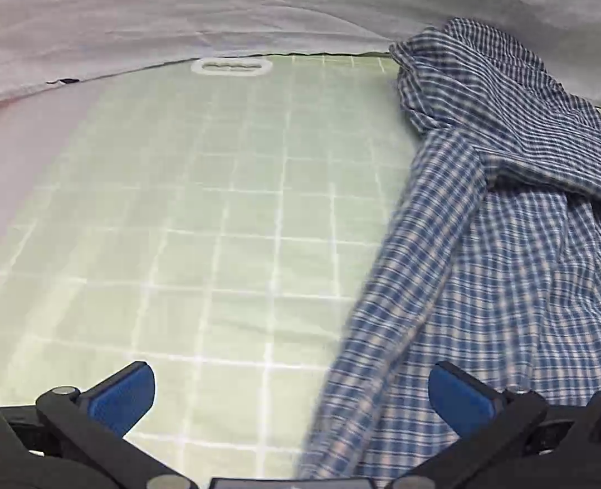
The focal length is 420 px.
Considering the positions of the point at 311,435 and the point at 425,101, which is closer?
the point at 311,435

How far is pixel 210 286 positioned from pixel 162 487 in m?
0.198

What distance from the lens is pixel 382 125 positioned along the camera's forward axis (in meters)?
0.400

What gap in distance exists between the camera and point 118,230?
0.278 m

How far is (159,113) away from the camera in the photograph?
1.285ft

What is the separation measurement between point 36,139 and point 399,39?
1.651ft

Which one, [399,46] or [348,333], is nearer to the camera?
[348,333]

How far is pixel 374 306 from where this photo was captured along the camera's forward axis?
0.232 meters

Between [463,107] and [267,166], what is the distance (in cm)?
20.3

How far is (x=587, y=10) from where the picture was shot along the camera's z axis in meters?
0.461

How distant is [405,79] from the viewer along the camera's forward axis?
41.7 centimetres

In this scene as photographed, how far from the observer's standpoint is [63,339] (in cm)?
21.5

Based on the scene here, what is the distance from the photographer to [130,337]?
22.1 cm

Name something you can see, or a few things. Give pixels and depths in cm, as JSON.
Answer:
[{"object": "green cutting mat", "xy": [192, 218], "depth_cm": 29.1}]

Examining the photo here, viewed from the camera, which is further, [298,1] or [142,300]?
[298,1]

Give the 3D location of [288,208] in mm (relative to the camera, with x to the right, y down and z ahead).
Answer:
(-9, -26, 304)

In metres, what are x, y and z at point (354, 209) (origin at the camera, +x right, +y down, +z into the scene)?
(0.040, -0.026, 0.310)

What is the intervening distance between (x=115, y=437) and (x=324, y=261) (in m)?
0.211
